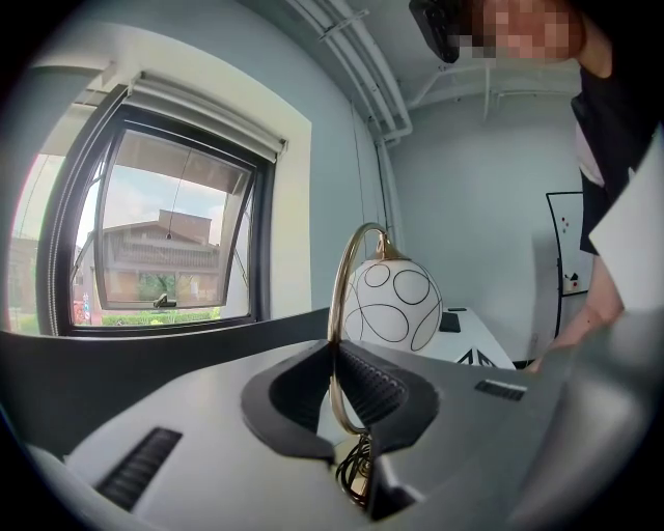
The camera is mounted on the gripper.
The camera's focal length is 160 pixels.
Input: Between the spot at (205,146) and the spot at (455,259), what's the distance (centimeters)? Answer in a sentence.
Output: Taking depth into account, the spot at (205,146) and the spot at (455,259) are 203.3 cm apart.
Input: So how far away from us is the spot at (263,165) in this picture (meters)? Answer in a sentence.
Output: From the lens, the spot at (263,165) is about 0.652 m away.
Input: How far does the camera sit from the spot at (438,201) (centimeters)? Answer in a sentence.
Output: In camera coordinates, the spot at (438,201) has a depth of 142.9 cm.
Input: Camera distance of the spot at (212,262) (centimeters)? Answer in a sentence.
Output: The spot at (212,262) lies at roughly 68.4 cm from the camera.
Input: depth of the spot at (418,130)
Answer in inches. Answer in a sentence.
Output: From the viewpoint of this photo, the spot at (418,130) is 58.6 in away.
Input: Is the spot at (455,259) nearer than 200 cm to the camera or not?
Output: Yes
